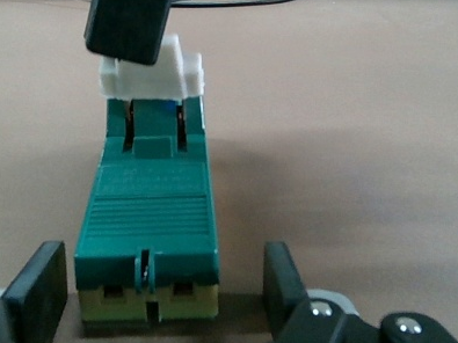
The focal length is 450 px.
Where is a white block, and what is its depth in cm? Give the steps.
Pixel: (155, 77)
Opposite edges: (100, 68), (203, 68)
Span in the image = 203 - 100 = 103 px
Real span ≈ 4.3 cm
Depth = focal length · real span / span in the image = 450 · 4.3 / 103 = 18.8 cm
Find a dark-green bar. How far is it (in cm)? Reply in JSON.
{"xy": [148, 223], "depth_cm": 14.6}
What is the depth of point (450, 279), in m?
0.160
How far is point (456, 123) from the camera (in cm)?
26.9
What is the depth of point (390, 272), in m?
0.163
